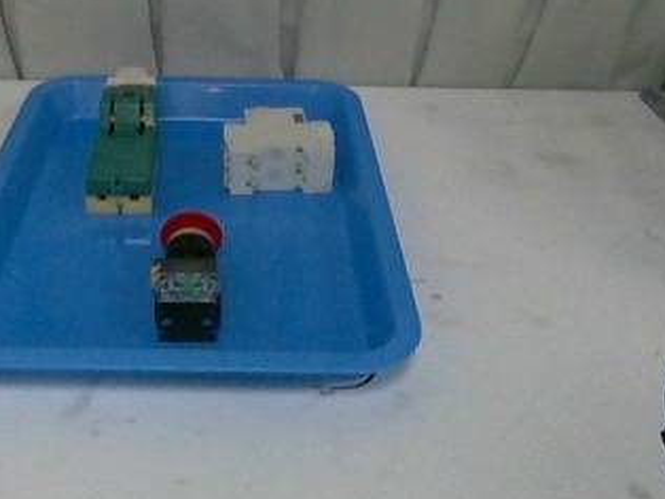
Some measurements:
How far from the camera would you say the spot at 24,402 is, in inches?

Roughly 16.7 inches from the viewpoint.

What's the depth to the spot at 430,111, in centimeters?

Roughly 72.3 centimeters from the viewpoint.

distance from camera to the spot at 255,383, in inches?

17.8 inches from the camera.

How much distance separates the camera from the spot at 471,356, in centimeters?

Depth: 48.7 centimeters.

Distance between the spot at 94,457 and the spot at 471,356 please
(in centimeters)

Around 21.1 centimeters, point to point.

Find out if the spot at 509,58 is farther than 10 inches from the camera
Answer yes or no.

Yes

